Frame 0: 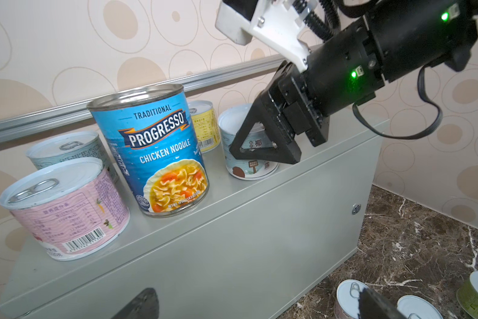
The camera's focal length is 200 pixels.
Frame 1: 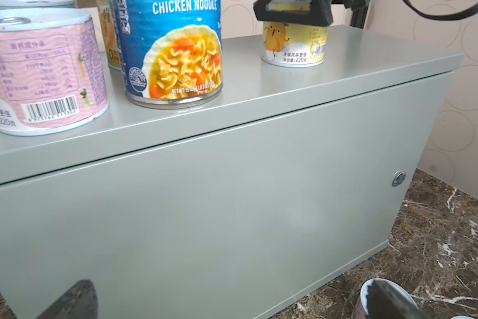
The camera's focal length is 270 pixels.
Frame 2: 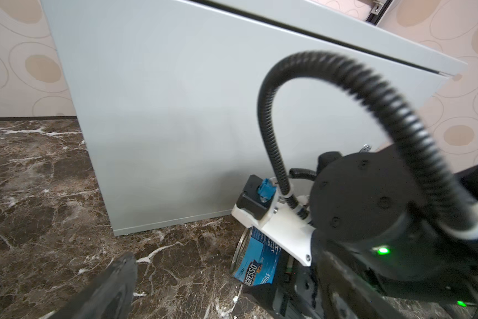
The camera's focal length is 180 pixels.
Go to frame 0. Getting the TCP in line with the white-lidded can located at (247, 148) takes 10 millimetres left and 17 millimetres up.
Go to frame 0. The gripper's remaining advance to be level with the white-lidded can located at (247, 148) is 158 millimetres.
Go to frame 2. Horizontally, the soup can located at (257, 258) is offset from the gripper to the right.
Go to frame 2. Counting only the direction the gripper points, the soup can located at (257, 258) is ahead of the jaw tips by 122 millimetres.
